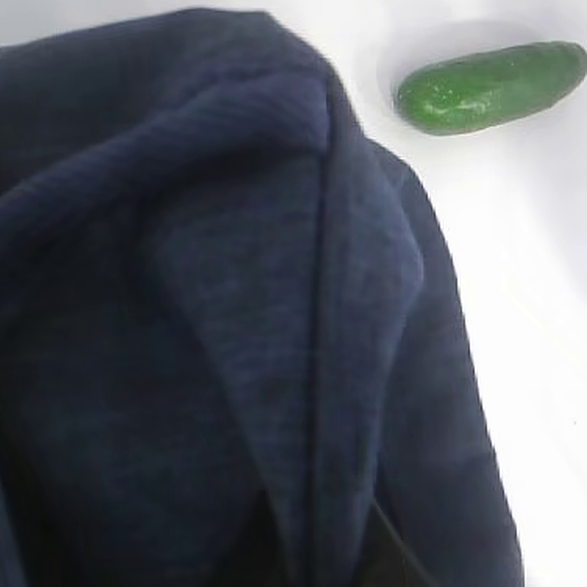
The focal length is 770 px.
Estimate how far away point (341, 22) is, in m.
0.467
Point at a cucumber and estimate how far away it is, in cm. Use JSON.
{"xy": [473, 92], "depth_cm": 47.7}
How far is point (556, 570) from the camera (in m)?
0.533
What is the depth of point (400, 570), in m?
0.092
